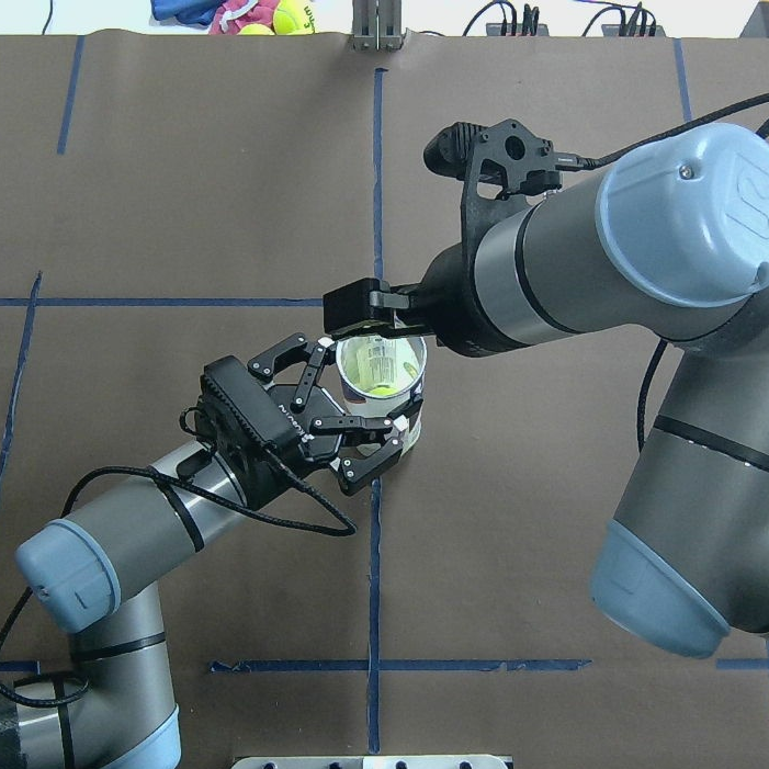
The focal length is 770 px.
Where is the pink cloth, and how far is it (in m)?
(230, 17), 1.160 m
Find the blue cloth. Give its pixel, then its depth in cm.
(199, 14), 118.0 cm
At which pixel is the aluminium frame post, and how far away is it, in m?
(376, 24), 0.991 m
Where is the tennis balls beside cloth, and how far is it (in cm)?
(290, 17), 111.6 cm
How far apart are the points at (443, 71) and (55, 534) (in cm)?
78.1
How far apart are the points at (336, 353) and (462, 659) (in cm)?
33.7
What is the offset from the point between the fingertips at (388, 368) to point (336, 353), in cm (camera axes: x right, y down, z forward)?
-4.4, -1.1, -3.0
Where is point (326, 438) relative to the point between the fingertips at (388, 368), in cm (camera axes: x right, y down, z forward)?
-5.0, 5.9, -5.8
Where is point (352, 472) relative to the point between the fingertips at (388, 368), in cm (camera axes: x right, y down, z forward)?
-2.8, 8.5, -7.2
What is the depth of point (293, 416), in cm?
62.8
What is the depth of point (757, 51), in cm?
103.2
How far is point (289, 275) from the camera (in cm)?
90.8
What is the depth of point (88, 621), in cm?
53.5
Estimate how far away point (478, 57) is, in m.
1.03
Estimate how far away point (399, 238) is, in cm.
93.0
